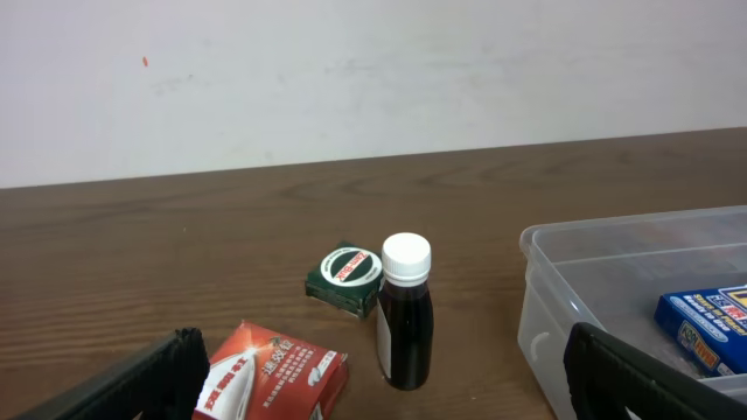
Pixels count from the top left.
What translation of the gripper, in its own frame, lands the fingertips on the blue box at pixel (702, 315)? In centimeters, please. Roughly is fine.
right 23, then down 11, then forward 14
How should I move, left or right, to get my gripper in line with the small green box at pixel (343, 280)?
left
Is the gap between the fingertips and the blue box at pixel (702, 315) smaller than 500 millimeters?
yep
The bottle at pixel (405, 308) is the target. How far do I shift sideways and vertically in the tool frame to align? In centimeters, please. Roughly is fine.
right 2, then down 9
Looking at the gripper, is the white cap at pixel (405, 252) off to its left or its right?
right
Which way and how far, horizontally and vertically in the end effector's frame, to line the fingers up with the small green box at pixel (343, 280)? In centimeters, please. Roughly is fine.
left 3, then down 13
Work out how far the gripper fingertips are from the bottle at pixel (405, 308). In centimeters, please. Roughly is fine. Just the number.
14
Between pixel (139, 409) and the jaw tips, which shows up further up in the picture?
the jaw tips
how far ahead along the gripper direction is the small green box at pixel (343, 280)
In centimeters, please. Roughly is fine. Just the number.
20
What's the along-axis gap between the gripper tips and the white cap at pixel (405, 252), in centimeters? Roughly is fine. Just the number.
12
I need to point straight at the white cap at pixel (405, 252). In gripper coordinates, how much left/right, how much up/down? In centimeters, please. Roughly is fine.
right 2, then down 5
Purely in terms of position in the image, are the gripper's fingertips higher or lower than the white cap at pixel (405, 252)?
lower
